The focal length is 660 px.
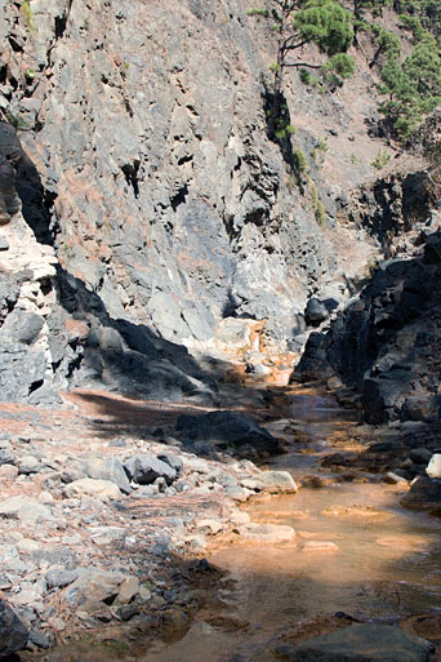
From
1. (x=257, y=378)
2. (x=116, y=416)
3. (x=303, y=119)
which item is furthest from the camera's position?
(x=303, y=119)

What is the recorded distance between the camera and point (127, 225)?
71.5 feet

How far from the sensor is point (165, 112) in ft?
88.2

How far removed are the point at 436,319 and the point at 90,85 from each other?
14.8 metres

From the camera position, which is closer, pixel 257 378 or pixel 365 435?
pixel 365 435

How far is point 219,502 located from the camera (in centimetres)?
676

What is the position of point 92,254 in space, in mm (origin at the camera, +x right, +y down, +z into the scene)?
(-3729, -2226, 19280)

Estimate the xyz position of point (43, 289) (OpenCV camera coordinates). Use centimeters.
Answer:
(-289, -68, 1087)

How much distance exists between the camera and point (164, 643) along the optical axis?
3.76 m

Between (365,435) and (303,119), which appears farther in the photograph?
(303,119)

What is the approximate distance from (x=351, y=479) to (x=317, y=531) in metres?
2.41

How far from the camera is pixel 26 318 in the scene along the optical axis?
10.1 m

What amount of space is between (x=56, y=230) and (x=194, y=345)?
23.4 ft

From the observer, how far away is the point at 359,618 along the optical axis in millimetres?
4007

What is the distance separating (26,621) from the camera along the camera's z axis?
360 cm

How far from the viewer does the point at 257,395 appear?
52.7 ft

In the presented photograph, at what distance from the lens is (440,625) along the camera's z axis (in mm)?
3832

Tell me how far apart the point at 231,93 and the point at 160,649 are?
3039cm

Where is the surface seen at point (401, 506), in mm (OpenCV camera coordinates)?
(1914, 1849, 6930)

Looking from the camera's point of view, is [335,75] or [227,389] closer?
[227,389]

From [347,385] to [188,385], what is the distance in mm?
5324

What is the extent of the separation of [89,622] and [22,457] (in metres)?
3.23

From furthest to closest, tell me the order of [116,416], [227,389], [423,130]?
[423,130], [227,389], [116,416]
